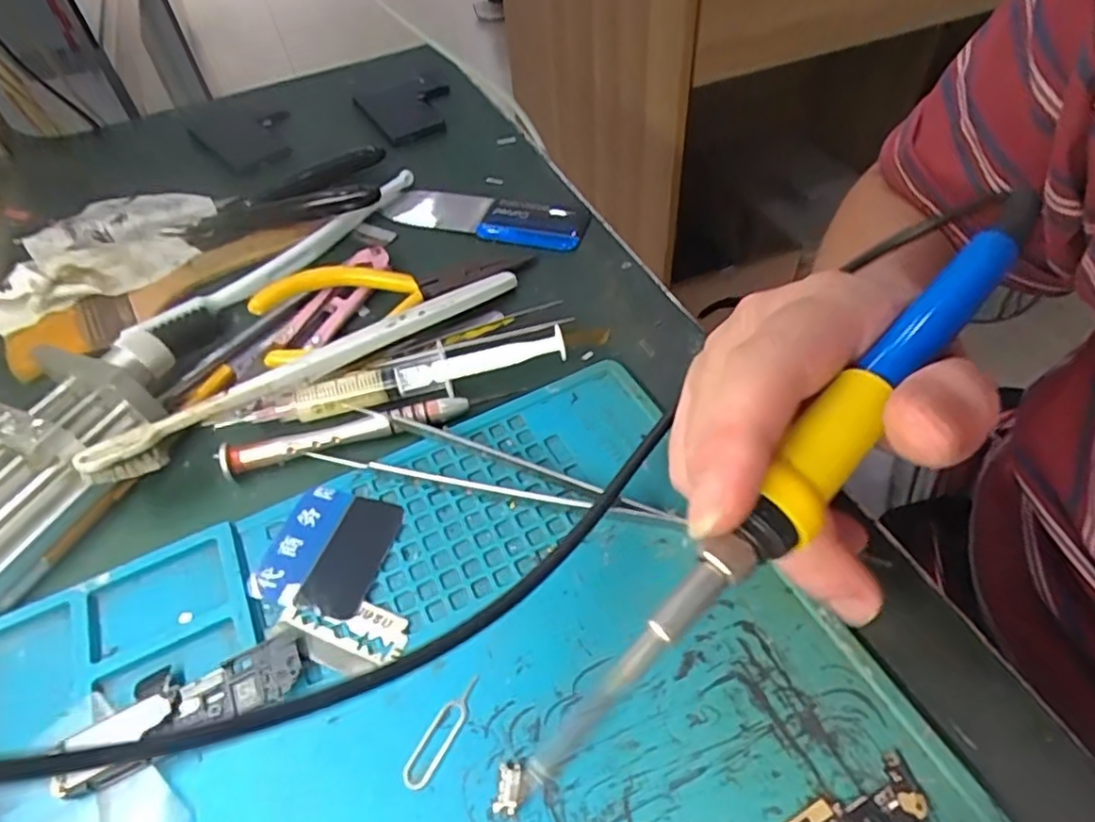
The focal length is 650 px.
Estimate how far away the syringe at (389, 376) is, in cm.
26.7
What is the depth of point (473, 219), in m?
0.34
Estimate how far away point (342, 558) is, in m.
0.22
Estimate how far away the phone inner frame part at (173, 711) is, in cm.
19.2
